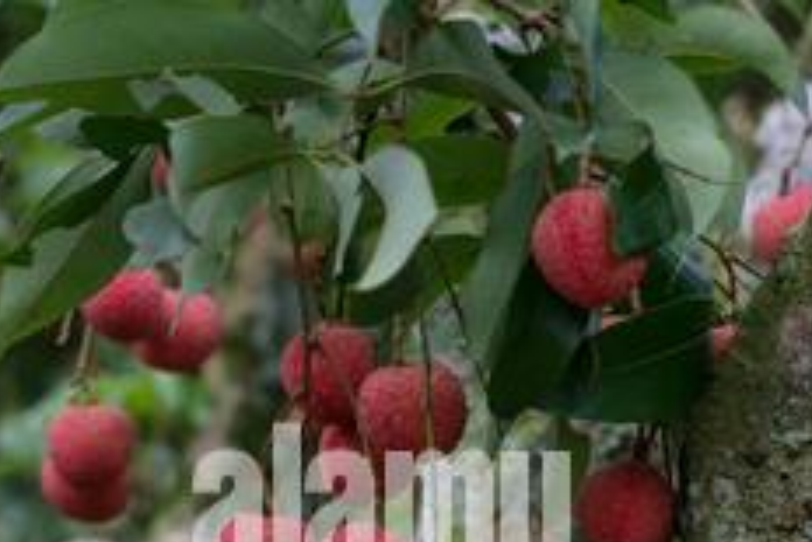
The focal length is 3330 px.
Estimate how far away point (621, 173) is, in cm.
101.2
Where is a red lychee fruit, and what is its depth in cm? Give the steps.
Position in the image: (582, 250)
Edges: (558, 197), (610, 302)
Size in the image = √((610 - 558)² + (302 - 197)²) = 117 px
Real size ≈ 3.5 cm
Depth = focal length × real size / size in the image = 3330 × 3.5 / 117 = 99.6 cm
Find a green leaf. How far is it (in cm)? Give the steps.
Position in the image: (505, 246)
Edges: (481, 365), (533, 131)
Size in the image = √((533 - 481)² + (365 - 131)²) = 240 px
Real size ≈ 7.3 cm
Depth = focal length × real size / size in the image = 3330 × 7.3 / 240 = 101.3 cm
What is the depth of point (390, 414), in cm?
103.4
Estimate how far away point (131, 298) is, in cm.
117.8
